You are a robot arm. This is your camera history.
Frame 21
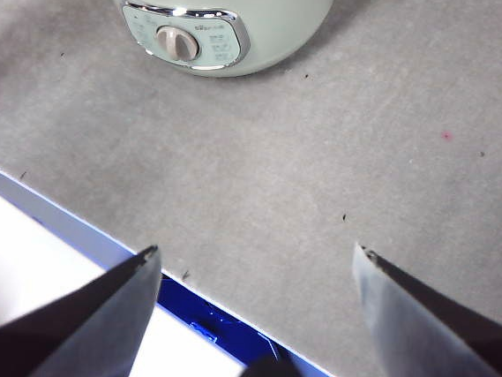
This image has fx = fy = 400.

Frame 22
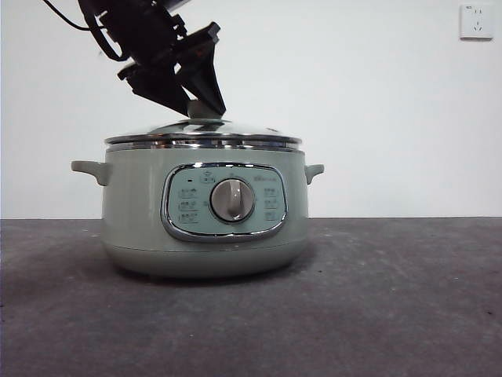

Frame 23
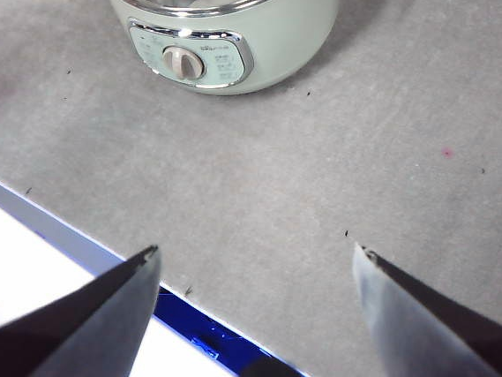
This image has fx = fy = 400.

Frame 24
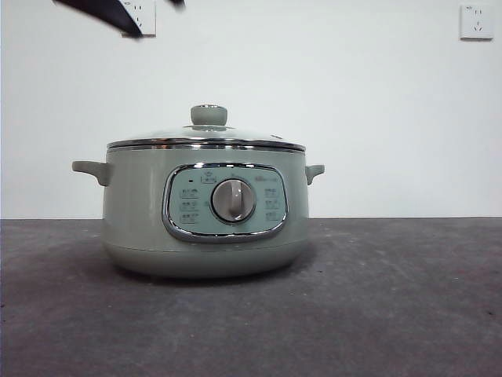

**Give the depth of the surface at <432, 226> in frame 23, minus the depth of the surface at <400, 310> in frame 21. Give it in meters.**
0.272 m.

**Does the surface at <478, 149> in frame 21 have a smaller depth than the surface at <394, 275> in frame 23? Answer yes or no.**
No.

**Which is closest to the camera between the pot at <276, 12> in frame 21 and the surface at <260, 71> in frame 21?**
The pot at <276, 12> in frame 21.

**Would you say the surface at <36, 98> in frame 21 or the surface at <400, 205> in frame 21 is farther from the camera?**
The surface at <36, 98> in frame 21.

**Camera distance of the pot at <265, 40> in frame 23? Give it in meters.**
0.364 m.

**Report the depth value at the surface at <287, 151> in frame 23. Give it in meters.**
0.423 m.

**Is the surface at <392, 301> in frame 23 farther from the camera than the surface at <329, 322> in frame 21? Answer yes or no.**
No.

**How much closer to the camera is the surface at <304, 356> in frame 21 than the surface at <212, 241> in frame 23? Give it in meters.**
0.053 m.

